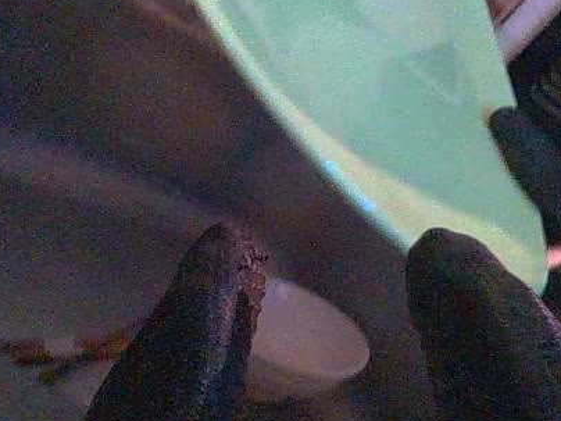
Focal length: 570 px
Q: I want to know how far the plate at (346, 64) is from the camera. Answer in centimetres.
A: That's 17.7 centimetres.
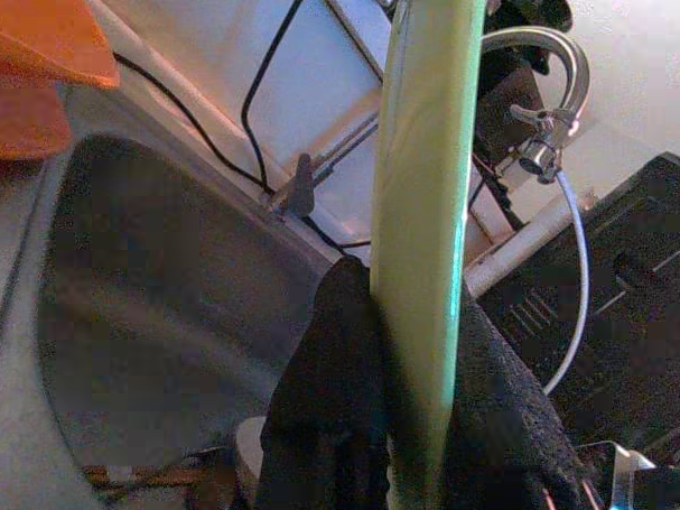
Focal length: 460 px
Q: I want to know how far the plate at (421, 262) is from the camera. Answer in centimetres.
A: That's 6.2 centimetres.
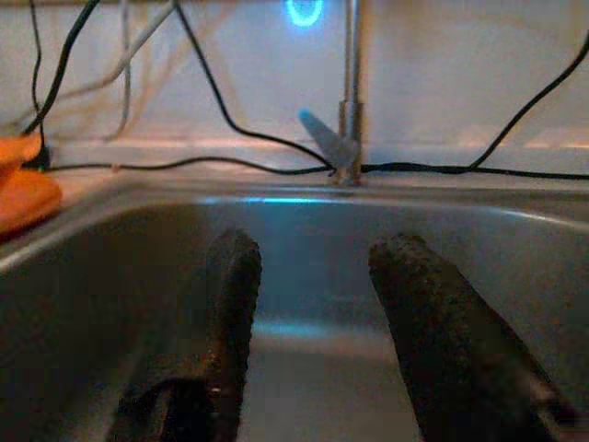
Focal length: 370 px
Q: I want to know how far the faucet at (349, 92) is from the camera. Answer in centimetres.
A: That's 37.9 centimetres.
